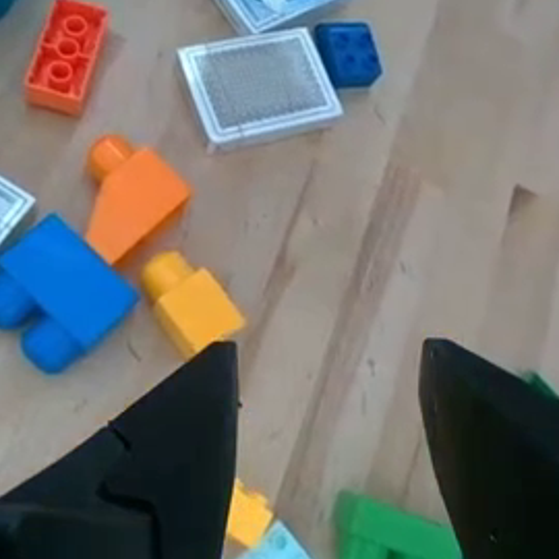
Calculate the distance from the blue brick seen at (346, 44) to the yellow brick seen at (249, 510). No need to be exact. It's about 29 cm.
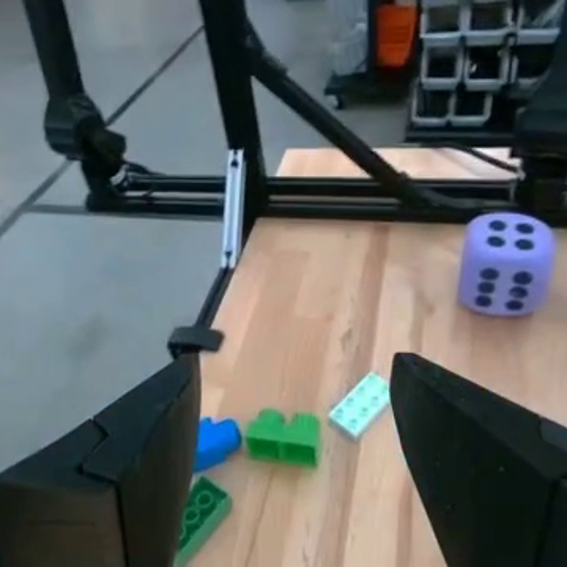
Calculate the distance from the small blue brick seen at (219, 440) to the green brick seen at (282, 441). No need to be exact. It's about 6 cm.
